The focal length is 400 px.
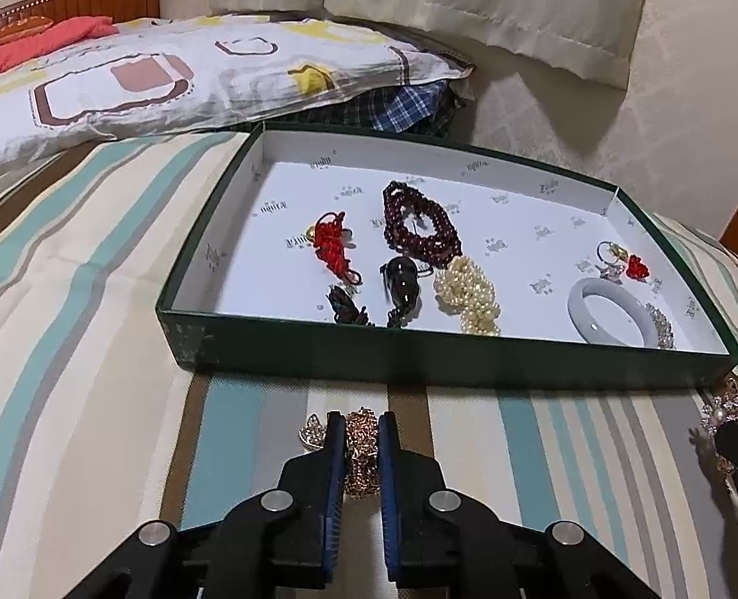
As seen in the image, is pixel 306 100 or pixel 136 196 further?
pixel 306 100

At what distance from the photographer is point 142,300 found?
0.577ft

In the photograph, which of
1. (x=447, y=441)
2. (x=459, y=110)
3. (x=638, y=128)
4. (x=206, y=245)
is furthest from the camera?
(x=459, y=110)

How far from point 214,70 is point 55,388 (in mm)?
596

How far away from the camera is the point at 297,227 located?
9.28 inches

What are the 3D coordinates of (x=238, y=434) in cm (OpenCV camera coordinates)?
(-4.9, 5.0, 13.5)

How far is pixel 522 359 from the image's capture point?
0.152m

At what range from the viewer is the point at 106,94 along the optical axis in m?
0.418

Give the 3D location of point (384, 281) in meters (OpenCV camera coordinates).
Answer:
(0.008, -0.010, 0.210)

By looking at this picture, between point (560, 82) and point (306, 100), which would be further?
point (560, 82)

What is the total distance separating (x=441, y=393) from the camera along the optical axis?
0.535 ft

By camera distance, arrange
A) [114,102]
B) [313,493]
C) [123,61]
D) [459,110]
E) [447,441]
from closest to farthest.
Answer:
[313,493] < [447,441] < [114,102] < [123,61] < [459,110]

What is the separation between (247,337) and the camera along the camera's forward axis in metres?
0.139

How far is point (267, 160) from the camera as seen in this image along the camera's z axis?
0.976ft

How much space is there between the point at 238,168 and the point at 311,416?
16.9cm

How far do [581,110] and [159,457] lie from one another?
94.8 centimetres

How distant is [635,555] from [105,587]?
0.181 meters

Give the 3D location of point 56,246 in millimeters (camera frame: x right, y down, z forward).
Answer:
(-202, -39, 197)

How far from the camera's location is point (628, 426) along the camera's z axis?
0.528ft

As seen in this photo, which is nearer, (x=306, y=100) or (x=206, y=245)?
(x=206, y=245)

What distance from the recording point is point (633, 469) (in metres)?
0.143

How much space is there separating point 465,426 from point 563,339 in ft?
0.289

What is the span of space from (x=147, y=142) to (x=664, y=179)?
93.0 cm
